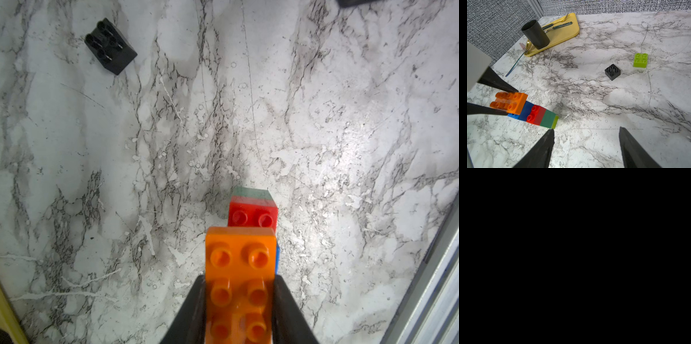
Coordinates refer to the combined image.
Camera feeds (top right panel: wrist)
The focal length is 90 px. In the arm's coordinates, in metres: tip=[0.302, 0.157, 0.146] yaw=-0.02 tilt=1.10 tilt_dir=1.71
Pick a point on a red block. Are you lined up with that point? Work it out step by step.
Red block: pixel (536, 115)
Spot straight below the gripper: (604, 144)
Offset right in the picture ≈ -0.112 m
Offset up in the picture ≈ 0.039 m
Picture right, in the arm's axes = (cos(yaw), sin(yaw)) = (cos(-0.02), sin(-0.02)) = (1.000, -0.020)
Picture up, in the arm's axes = (-sin(yaw), cos(yaw)) = (0.020, 1.000)
Move = offset right × picture right + offset up × picture up = -0.112 × (1.000, -0.020) + 0.039 × (0.020, 1.000) = (-0.111, 0.041) m
Target = tip + move = (0.302, 0.157) + (-0.111, 0.041) = (0.191, 0.198) m
Distance to move = √((-0.111)² + 0.041²) = 0.118 m
Lined up (within 0.02 m)? 0.118 ≥ 0.02, so no
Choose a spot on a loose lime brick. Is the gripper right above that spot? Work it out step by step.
Loose lime brick: pixel (640, 60)
Spot straight below the gripper: (604, 144)
Offset right in the picture ≈ 0.119 m
Offset up in the picture ≈ 0.179 m
Picture right, in the arm's axes = (cos(yaw), sin(yaw)) = (cos(-0.02), sin(-0.02)) = (1.000, -0.020)
Picture up, in the arm's axes = (-sin(yaw), cos(yaw)) = (0.020, 1.000)
Move = offset right × picture right + offset up × picture up = 0.119 × (1.000, -0.020) + 0.179 × (0.020, 1.000) = (0.123, 0.177) m
Target = tip + move = (0.302, 0.157) + (0.123, 0.177) = (0.425, 0.334) m
Distance to move = √(0.123² + 0.177²) = 0.216 m
Lined up (within 0.02 m)? 0.216 ≥ 0.02, so no
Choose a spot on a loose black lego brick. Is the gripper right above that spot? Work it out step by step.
Loose black lego brick: pixel (612, 72)
Spot straight below the gripper: (604, 144)
Offset right in the picture ≈ 0.042 m
Offset up in the picture ≈ 0.157 m
Picture right, in the arm's axes = (cos(yaw), sin(yaw)) = (cos(-0.02), sin(-0.02)) = (1.000, -0.020)
Picture up, in the arm's axes = (-sin(yaw), cos(yaw)) = (0.020, 1.000)
Move = offset right × picture right + offset up × picture up = 0.042 × (1.000, -0.020) + 0.157 × (0.020, 1.000) = (0.045, 0.156) m
Target = tip + move = (0.302, 0.157) + (0.045, 0.156) = (0.347, 0.313) m
Distance to move = √(0.045² + 0.156²) = 0.162 m
Lined up (within 0.02 m)? 0.162 ≥ 0.02, so no
